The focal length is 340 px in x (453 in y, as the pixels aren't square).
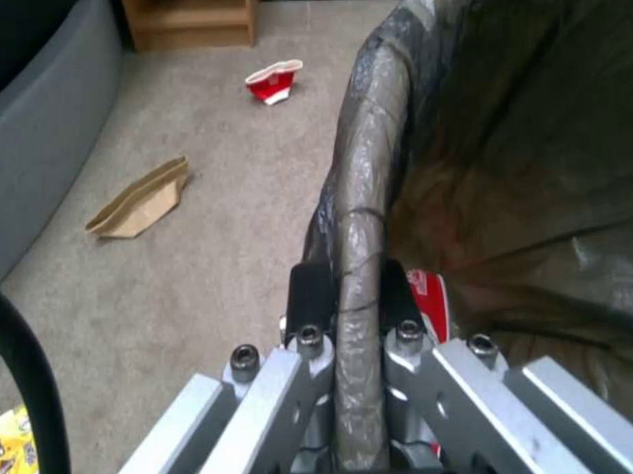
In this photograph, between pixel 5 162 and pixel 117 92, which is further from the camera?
pixel 117 92

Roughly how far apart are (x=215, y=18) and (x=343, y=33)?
44.1cm

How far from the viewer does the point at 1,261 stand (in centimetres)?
60.4

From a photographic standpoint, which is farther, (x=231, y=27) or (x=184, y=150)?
(x=231, y=27)

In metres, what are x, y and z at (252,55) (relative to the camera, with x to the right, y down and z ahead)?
(-0.211, -0.449, 1.104)

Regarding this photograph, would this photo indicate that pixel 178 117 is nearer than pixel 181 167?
No

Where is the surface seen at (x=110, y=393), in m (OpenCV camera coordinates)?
(-0.323, 0.185, 0.513)

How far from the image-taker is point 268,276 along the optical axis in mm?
631

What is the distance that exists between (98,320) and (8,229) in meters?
0.231

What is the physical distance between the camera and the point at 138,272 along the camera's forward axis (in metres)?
0.633

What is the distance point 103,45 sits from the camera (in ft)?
2.867

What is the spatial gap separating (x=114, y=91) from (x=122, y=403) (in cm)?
71.0

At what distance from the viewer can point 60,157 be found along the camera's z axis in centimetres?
71.7

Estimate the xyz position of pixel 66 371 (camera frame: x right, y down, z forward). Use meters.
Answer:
(-0.406, 0.165, 0.529)

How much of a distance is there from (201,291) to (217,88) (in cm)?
56.1

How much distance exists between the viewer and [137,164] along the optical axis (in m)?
0.802

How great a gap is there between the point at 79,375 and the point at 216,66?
31.23 inches

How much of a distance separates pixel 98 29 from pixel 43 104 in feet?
0.927

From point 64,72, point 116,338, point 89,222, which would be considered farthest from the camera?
point 64,72

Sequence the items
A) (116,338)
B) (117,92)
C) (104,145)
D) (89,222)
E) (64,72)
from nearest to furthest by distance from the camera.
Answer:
(116,338) → (89,222) → (64,72) → (104,145) → (117,92)

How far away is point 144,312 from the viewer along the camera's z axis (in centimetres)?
58.7

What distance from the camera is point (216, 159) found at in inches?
32.09

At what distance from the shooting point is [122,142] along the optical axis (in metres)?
0.845
